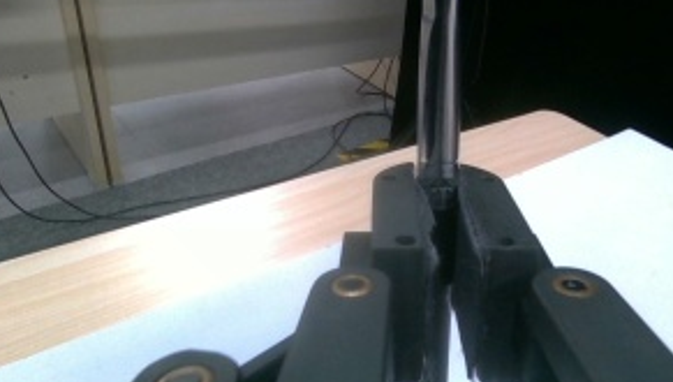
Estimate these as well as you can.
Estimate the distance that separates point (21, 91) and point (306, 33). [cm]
about 80.0 cm
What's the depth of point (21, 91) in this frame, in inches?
about 47.9 in
